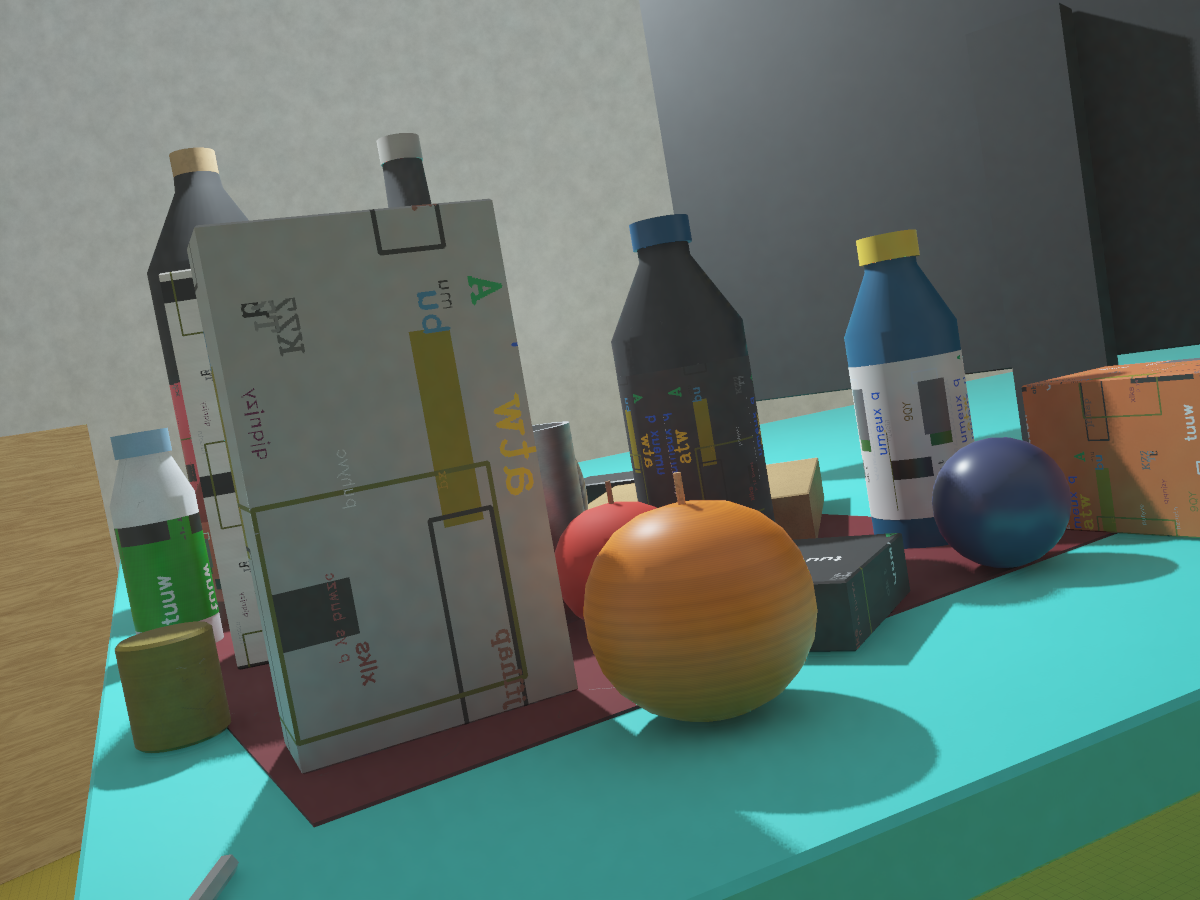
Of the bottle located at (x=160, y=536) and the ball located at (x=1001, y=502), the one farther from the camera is the bottle.
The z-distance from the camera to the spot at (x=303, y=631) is 0.344m.
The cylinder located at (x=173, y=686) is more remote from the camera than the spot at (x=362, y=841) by 0.108m.
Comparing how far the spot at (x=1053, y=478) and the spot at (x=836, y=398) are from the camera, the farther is the spot at (x=836, y=398).
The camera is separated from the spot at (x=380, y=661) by 0.354m.
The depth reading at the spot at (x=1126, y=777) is 0.278m.
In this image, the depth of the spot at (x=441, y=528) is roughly 0.363m.
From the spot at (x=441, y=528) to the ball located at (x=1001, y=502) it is 0.230m.
